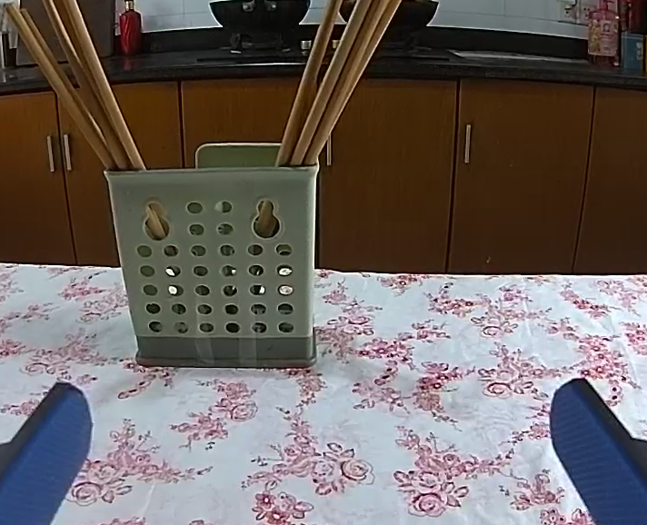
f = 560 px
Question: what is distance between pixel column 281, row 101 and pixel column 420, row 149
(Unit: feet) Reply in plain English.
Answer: It comes to 1.3 ft.

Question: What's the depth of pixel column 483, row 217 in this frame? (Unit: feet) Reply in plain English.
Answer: Its depth is about 4.9 ft.

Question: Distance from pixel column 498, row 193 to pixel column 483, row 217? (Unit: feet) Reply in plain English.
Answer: About 0.3 ft apart.

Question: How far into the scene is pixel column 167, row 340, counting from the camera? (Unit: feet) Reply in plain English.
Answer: 1.2 ft from the camera.

